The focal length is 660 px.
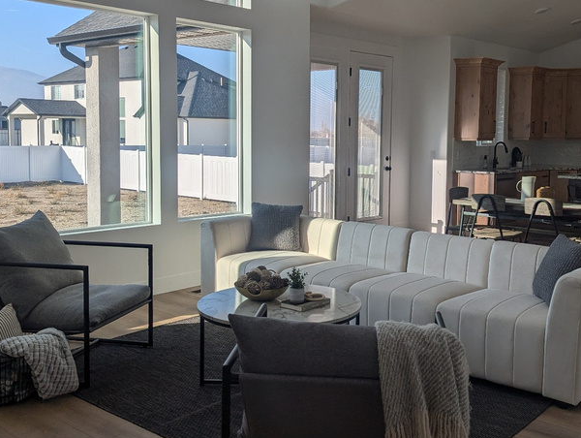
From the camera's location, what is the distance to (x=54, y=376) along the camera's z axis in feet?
11.7

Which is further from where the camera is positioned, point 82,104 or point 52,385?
point 82,104

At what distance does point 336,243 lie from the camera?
17.1ft

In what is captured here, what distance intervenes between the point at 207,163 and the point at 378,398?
4485 millimetres

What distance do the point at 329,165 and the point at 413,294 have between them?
4.32 m

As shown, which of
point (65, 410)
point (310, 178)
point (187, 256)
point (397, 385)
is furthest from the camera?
point (310, 178)

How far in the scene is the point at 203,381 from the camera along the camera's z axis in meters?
3.76

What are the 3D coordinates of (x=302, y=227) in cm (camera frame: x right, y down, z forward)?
(10, 6, 547)

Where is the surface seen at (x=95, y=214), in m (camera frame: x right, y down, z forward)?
(-1.63, -0.04, 5.57)

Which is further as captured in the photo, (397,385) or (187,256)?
(187,256)

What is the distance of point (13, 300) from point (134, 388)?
0.89 metres

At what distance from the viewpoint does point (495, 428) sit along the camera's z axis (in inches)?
125

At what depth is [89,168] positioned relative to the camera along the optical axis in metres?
5.54

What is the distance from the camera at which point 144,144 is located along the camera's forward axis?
583 cm

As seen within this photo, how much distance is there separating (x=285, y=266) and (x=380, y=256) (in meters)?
0.72

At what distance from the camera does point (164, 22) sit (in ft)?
18.7

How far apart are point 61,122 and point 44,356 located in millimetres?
2391

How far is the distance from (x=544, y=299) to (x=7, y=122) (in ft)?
13.0

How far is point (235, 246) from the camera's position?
5.32 meters

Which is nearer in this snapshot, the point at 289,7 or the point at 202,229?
the point at 202,229

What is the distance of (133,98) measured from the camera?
574 centimetres

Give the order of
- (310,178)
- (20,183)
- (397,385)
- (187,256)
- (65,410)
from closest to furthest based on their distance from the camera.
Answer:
(397,385) → (65,410) → (20,183) → (187,256) → (310,178)

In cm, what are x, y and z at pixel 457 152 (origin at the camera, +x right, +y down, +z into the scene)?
(243, -97, 940)
